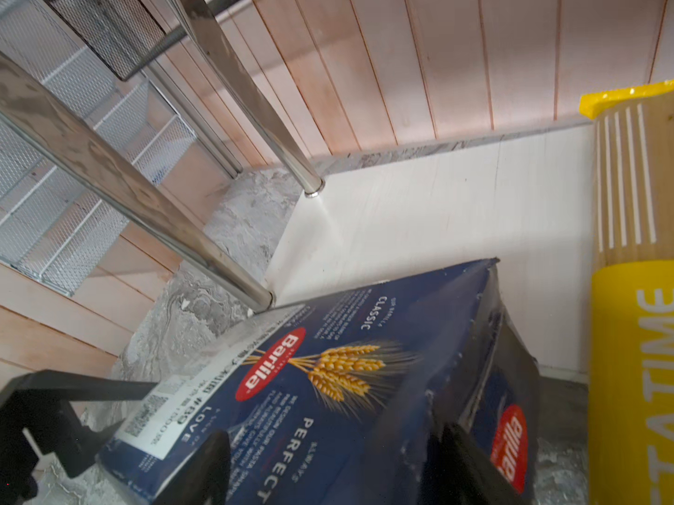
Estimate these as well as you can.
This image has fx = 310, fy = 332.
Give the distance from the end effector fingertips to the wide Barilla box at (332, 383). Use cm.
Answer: Roughly 3 cm.
